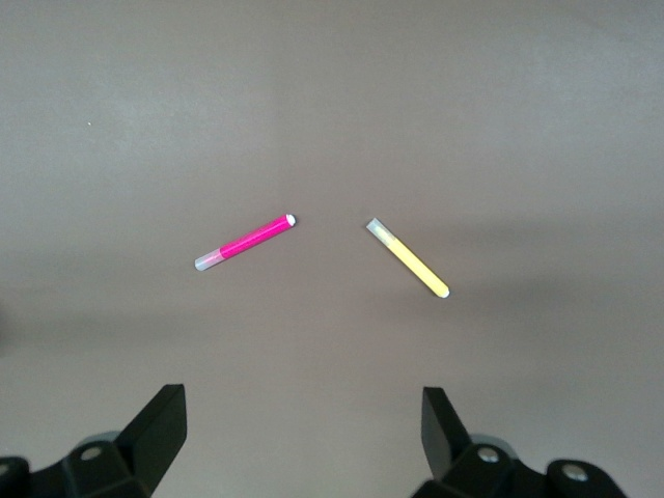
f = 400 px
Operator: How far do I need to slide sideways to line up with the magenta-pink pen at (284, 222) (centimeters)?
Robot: 4.6 centimeters left
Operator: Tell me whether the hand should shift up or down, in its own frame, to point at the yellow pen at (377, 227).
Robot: up
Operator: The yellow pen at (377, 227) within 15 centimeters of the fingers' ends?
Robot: no
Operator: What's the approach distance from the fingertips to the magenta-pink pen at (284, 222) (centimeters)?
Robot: around 32.6 centimeters
